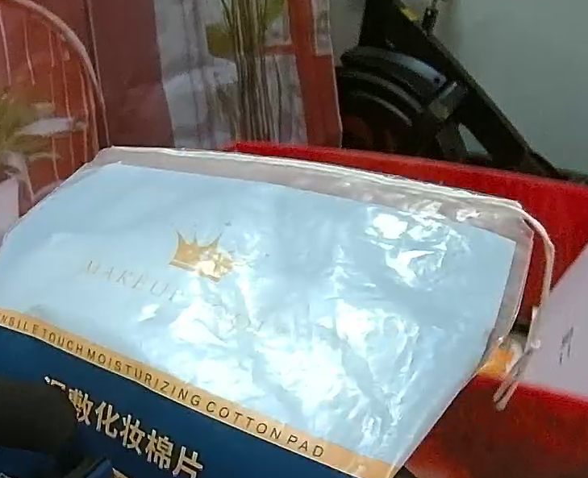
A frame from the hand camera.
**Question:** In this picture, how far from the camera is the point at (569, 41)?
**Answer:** about 117.7 cm

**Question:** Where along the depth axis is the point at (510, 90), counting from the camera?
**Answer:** about 130.7 cm

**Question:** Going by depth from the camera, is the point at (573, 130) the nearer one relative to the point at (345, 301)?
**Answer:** no

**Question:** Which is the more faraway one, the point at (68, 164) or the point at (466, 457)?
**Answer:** the point at (68, 164)

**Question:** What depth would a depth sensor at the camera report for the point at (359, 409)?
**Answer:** about 12.7 cm

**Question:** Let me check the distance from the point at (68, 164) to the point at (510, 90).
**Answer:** about 99.5 cm

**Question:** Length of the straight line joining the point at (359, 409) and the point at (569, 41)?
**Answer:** about 129.7 cm

